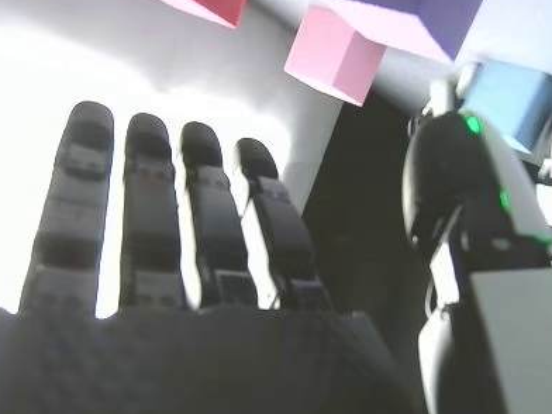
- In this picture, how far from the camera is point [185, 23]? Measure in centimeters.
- 48 centimeters
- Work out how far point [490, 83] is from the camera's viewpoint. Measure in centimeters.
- 35 centimeters
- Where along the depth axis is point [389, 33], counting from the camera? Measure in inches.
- 8 inches
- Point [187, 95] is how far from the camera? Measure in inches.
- 21 inches
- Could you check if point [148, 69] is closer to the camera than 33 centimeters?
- nope
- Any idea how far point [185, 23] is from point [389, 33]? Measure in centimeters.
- 33 centimeters
